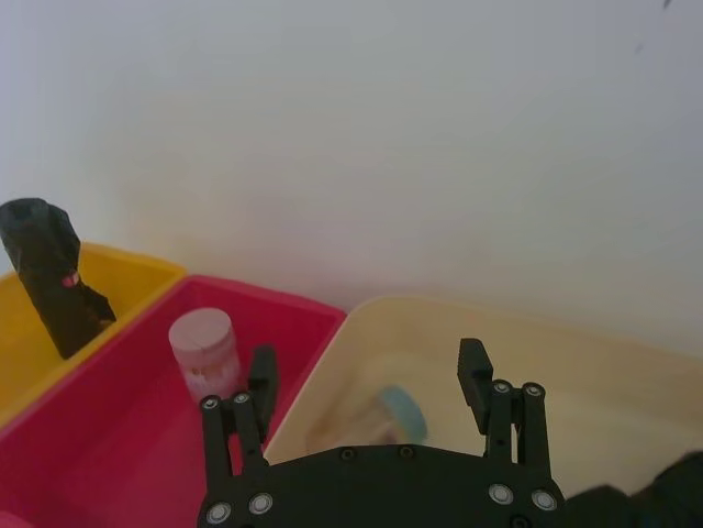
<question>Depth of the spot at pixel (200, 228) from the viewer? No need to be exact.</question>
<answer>About 51 cm from the camera.</answer>
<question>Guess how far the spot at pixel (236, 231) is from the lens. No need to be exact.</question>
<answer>Approximately 49 cm.</answer>
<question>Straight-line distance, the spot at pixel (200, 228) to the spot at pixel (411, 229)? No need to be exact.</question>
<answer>Estimated: 25 cm.</answer>
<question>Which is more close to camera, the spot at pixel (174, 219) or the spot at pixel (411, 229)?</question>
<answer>The spot at pixel (411, 229), I think.</answer>
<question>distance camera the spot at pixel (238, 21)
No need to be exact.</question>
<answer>Close to 36 cm.</answer>
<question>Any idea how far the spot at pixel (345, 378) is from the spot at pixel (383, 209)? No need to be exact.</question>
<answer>They're about 16 cm apart.</answer>
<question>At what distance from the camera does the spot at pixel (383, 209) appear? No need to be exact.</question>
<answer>Close to 41 cm.</answer>
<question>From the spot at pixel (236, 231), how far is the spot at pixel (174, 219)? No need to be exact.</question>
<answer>approx 9 cm</answer>
